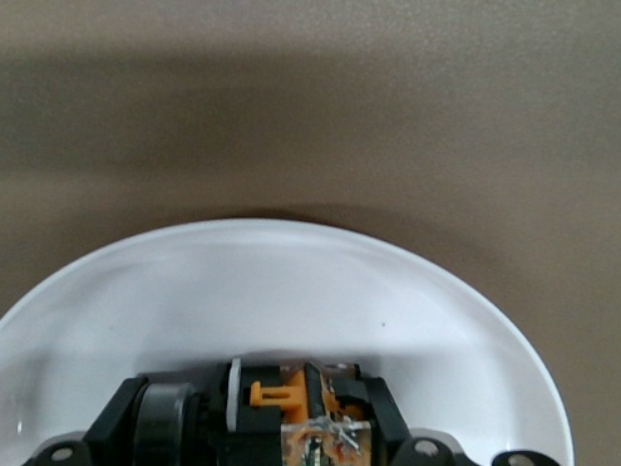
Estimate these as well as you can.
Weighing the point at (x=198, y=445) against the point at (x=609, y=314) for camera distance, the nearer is the point at (x=198, y=445).
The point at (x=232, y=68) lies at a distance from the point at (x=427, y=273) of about 7.4 cm.
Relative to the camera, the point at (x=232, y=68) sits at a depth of 12.2 cm.
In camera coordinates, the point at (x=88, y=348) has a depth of 14.5 cm.
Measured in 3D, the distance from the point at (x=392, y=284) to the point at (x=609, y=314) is 6.9 cm.
